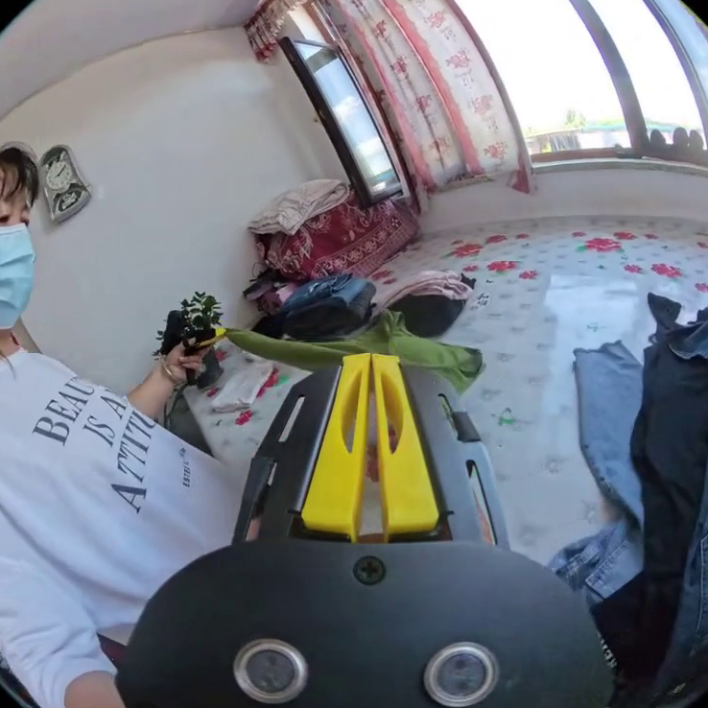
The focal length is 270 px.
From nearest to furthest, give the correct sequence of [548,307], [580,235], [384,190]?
1. [548,307]
2. [580,235]
3. [384,190]

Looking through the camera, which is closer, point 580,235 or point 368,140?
point 580,235

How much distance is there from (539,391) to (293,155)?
2115 millimetres

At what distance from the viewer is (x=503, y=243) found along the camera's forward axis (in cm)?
125.3

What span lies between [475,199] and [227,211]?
1.565 meters

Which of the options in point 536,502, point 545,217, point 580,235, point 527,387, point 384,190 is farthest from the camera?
point 384,190

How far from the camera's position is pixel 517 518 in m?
0.336

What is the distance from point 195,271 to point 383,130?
148.3 centimetres

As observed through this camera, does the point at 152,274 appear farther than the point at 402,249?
No

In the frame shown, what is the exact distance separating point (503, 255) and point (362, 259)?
825 millimetres

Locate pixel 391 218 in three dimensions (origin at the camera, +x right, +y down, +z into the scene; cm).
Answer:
(26.0, -92.8, 170.3)

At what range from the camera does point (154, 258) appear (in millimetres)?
1249

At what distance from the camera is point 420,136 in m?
1.391

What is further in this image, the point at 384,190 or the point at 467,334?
the point at 384,190

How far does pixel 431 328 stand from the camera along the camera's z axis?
2.726 feet

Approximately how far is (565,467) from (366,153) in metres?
1.944

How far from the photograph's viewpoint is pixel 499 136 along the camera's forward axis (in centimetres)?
113.5

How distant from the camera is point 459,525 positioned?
0.054 meters

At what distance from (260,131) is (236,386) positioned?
1.757 meters

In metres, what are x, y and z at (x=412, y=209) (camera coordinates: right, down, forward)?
(0.407, -1.011, 1.713)

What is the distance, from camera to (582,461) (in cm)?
34.8

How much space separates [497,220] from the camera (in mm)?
1438

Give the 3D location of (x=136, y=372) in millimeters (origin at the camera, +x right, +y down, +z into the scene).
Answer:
(-1273, 102, 1271)
